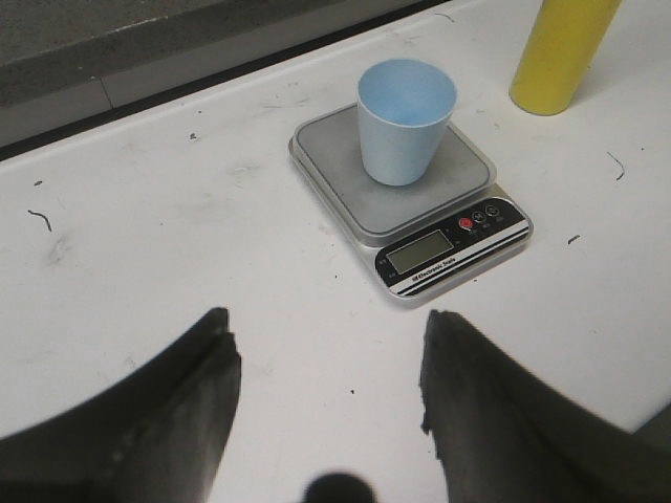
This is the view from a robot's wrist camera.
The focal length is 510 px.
<question>Looking at the cup located at (x=406, y=96), how wide is it?
1) 4cm
2) 3cm
3) 6cm</question>
<answer>3) 6cm</answer>
<question>Give me the depth of the scale.
1) 10cm
2) 5cm
3) 20cm
4) 43cm</question>
<answer>4) 43cm</answer>
<question>What's the biggest dimension of the cup located at (x=406, y=96)?
1) 10cm
2) 20cm
3) 40cm</question>
<answer>1) 10cm</answer>
<question>From the camera, how far is the cup located at (x=406, y=96)?
1) 21cm
2) 10cm
3) 85cm
4) 42cm</question>
<answer>4) 42cm</answer>
